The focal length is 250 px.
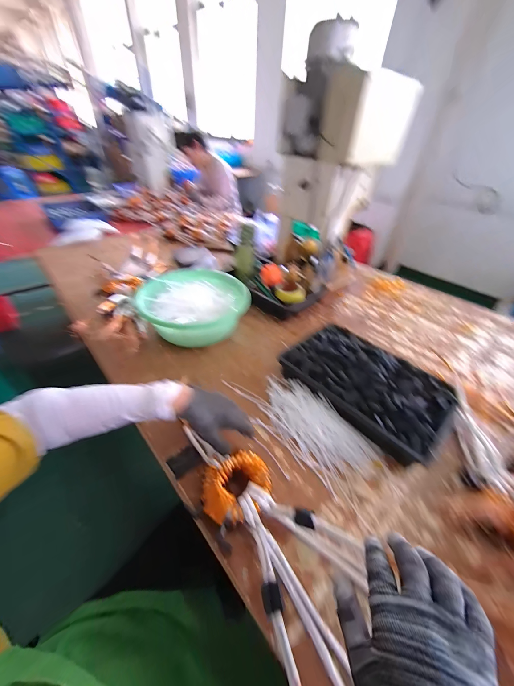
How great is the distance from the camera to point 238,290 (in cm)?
77.1

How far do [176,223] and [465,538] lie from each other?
1.559 m

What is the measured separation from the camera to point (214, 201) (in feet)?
6.166

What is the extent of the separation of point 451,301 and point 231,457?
1062mm

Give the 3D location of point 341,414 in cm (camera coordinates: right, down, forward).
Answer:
(18.3, 15.5, 54.4)

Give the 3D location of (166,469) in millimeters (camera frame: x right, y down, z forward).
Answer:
(-168, 235, 467)

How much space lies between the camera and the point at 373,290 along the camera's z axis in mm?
1046

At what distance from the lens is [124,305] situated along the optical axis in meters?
0.746

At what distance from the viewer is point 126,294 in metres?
0.778

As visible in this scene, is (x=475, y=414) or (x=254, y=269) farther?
(x=254, y=269)

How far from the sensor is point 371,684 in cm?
18.1

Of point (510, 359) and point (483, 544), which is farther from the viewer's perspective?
point (510, 359)

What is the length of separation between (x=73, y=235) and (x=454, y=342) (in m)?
1.765

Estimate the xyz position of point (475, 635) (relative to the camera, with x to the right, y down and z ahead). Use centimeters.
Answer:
(15.7, 21.1, 18.2)

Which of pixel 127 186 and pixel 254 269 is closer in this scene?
pixel 254 269

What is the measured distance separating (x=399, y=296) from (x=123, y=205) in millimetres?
1677

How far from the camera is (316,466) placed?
487mm

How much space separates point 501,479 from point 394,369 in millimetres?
259

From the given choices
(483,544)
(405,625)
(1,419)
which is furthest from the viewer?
(483,544)

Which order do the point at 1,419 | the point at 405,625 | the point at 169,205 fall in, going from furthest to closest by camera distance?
1. the point at 169,205
2. the point at 1,419
3. the point at 405,625

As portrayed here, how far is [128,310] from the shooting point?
29.64 inches

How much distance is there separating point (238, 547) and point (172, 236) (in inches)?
53.74

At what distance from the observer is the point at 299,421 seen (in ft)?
1.773
